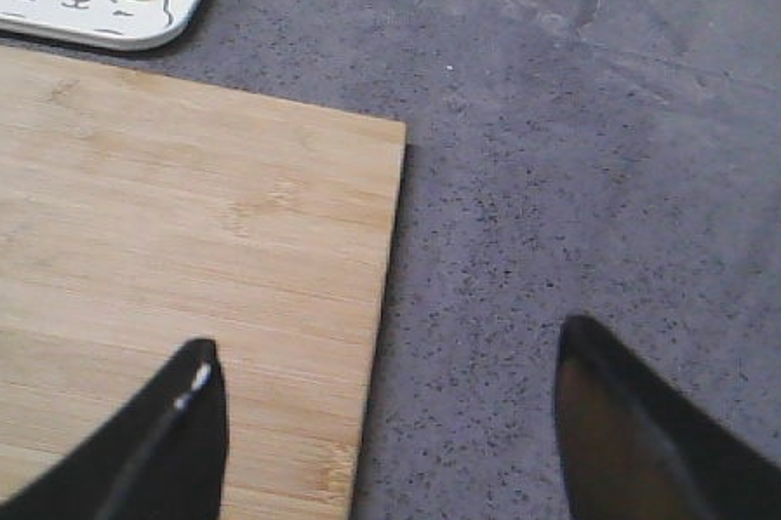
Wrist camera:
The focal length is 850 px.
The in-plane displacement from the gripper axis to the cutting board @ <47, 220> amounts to 5.7 inches to the left and 3.2 inches down.
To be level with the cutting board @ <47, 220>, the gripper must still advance 9.2 inches.
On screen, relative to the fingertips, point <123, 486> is lower.
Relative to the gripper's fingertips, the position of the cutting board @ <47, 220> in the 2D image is higher.
